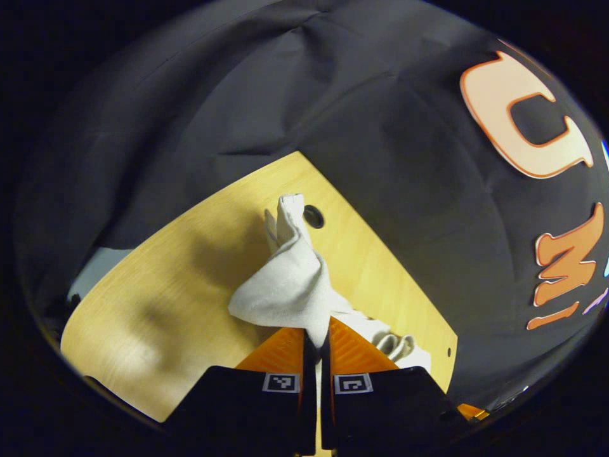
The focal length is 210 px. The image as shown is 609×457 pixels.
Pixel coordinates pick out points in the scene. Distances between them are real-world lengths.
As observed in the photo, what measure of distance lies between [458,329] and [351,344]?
91.8cm

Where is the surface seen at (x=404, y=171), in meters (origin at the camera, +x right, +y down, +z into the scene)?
(0.236, -0.157, 0.424)

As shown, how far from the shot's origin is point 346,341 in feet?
0.293

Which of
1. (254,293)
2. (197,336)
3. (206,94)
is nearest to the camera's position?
(254,293)

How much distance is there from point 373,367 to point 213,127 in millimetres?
522

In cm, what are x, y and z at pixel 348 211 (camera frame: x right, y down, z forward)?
(12.0, -5.3, 54.4)

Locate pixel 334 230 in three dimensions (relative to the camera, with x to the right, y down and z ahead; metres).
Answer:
(0.070, 0.004, 0.471)

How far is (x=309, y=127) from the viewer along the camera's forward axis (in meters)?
0.470

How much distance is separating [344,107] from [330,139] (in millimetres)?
105

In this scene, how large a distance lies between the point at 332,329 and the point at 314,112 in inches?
20.07

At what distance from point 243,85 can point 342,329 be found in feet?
1.633

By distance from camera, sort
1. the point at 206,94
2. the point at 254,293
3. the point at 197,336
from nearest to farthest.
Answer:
the point at 254,293 → the point at 197,336 → the point at 206,94

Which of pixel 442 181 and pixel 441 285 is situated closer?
pixel 442 181

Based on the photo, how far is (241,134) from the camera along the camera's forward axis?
0.427 m

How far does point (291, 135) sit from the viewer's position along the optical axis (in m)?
0.482

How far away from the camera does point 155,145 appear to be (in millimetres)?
346

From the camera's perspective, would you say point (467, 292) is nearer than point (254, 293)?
No

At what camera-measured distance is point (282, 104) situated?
0.392 m

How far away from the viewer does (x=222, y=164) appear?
457mm

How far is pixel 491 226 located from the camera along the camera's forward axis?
1.161ft

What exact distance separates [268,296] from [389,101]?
475 millimetres

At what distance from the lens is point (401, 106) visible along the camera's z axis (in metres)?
0.331

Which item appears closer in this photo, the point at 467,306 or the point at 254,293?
the point at 254,293
